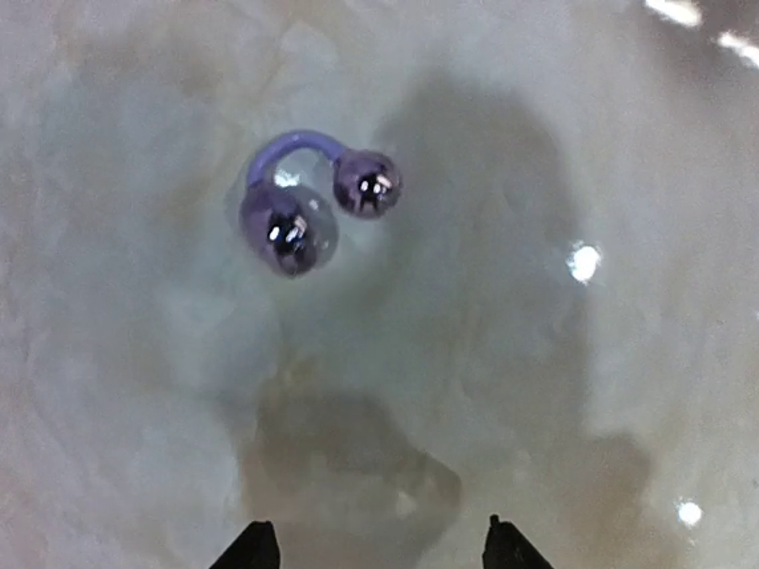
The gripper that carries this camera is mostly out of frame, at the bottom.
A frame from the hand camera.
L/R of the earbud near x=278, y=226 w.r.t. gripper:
left
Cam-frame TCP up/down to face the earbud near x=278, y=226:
up
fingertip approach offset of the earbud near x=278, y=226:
18 mm
